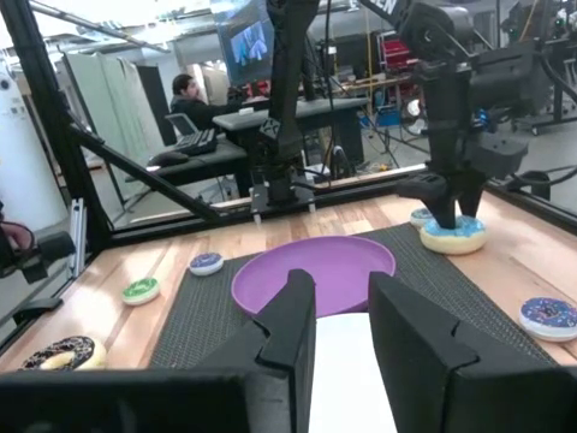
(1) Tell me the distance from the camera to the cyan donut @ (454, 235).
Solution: 491 mm.
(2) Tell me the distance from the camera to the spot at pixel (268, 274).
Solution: 523 mm.
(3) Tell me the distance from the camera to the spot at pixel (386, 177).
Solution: 827 mm.
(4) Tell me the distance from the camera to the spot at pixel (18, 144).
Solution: 3215 mm.
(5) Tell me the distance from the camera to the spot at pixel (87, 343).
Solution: 412 mm.
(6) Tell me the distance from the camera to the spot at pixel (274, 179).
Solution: 756 mm.
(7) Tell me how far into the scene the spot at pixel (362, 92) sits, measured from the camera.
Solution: 3648 mm.
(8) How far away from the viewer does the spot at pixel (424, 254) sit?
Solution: 509 mm.
